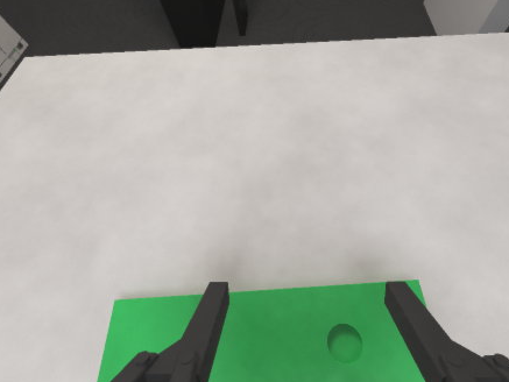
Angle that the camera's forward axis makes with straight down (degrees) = 27
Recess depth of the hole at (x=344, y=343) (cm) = 0.5
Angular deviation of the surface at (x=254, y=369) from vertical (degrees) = 90
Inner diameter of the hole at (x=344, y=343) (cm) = 2.1
